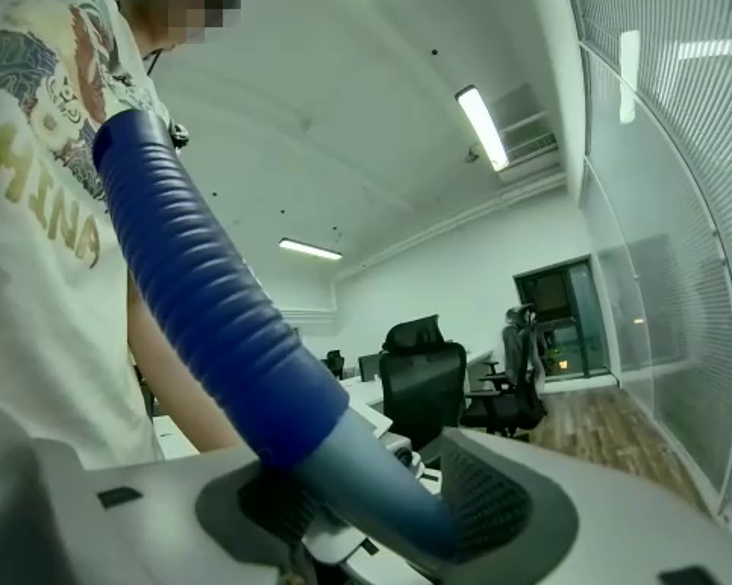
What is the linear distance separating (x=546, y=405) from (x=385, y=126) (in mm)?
4240

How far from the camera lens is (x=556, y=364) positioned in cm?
295.5

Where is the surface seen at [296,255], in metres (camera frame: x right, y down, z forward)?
(-1.664, -0.898, 5.370)

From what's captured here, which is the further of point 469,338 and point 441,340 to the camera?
point 469,338

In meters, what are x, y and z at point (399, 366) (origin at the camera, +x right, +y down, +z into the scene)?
(0.187, 0.416, 1.236)

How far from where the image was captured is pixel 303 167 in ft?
10.339

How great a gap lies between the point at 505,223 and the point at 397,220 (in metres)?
2.163

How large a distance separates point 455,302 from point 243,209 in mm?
4118

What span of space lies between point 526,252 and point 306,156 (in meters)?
3.635

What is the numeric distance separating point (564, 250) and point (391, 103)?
323.4cm

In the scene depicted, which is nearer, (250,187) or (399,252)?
(250,187)

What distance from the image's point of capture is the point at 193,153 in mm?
2398

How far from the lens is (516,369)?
215.0 centimetres

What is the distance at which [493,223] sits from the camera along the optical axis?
3577 millimetres

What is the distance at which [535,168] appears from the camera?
9.027 ft

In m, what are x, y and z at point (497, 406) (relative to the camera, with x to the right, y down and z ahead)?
(0.943, 0.811, 1.357)

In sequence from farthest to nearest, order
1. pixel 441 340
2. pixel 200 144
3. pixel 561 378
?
1. pixel 561 378
2. pixel 200 144
3. pixel 441 340

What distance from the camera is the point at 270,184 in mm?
3321

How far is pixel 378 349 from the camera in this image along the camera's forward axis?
5.015 meters

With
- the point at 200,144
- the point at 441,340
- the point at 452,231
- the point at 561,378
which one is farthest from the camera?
the point at 452,231

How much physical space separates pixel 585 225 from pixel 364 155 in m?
3.412

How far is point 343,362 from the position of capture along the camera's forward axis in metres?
5.235

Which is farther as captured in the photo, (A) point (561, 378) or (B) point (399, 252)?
(B) point (399, 252)
